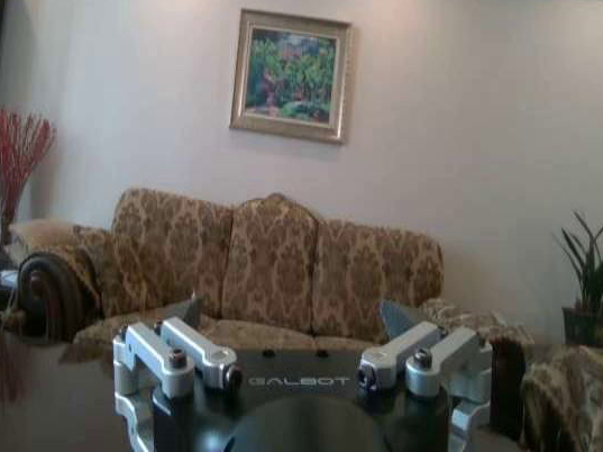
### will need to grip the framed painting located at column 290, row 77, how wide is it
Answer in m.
0.783

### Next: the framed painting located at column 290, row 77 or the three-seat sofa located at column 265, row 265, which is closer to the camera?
three-seat sofa

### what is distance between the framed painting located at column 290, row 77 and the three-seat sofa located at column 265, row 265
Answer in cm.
103.1

